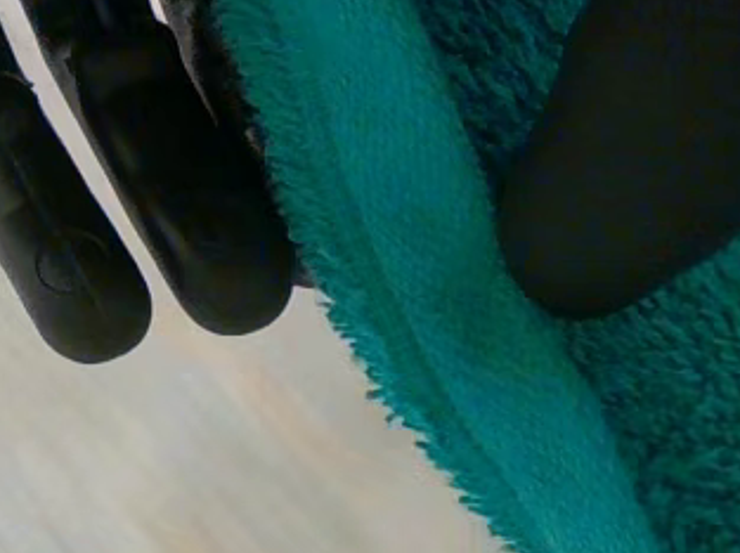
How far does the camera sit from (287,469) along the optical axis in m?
0.51

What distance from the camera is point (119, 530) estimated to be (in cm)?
50.3

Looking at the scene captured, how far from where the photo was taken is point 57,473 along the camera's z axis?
0.51m

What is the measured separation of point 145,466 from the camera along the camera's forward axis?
509 mm

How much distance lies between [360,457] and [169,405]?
11.1cm

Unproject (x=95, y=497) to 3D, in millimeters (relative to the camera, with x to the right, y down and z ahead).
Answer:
(-154, 124, 507)

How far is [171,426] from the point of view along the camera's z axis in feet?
1.68

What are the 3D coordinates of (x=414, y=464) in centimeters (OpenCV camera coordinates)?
(2.4, 10.3, 50.5)

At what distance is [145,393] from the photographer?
1.695 ft

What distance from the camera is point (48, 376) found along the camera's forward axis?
0.52 m

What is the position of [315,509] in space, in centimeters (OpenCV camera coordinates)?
(-3.0, 12.8, 50.1)

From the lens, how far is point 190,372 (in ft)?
1.70

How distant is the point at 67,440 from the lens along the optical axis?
0.51 metres
